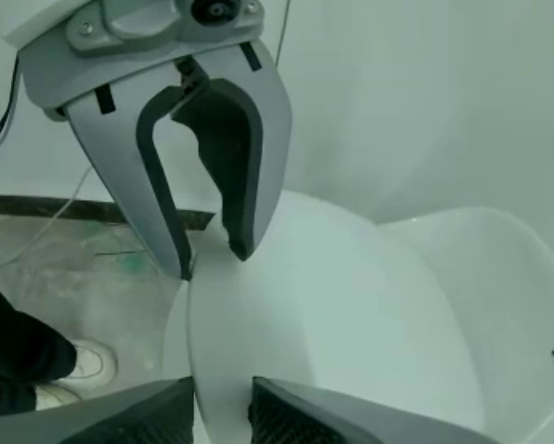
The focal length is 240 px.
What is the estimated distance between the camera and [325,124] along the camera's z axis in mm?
639

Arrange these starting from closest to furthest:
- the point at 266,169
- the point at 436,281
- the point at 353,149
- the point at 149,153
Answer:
the point at 149,153
the point at 266,169
the point at 436,281
the point at 353,149

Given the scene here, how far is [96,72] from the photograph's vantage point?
0.070 m

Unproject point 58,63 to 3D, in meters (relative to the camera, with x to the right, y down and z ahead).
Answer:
(-0.077, -0.065, 0.062)

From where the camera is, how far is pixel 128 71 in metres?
0.077

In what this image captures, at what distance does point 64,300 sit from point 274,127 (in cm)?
64.6

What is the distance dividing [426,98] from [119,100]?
788 millimetres

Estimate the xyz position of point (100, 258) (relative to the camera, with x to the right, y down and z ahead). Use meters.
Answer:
(-0.482, 0.088, 0.546)

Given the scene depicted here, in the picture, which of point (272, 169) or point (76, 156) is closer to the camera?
point (272, 169)

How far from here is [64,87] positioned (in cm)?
6.6

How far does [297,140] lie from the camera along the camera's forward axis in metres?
0.658

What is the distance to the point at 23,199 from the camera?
18.38 inches

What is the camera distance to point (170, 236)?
10.3 centimetres

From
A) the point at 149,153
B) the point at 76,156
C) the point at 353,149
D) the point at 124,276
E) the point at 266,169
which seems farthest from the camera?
the point at 353,149

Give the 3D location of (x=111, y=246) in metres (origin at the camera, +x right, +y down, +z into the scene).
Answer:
(-0.469, 0.056, 0.586)

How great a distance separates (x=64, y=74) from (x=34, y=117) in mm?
584

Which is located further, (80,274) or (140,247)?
(140,247)

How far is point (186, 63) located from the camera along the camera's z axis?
0.097m

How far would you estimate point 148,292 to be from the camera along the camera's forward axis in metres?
0.566

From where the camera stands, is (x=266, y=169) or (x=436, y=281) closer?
(x=266, y=169)

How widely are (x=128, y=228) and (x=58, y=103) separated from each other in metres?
0.691

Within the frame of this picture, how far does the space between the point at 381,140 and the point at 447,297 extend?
498mm

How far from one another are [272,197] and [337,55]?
1.763 feet
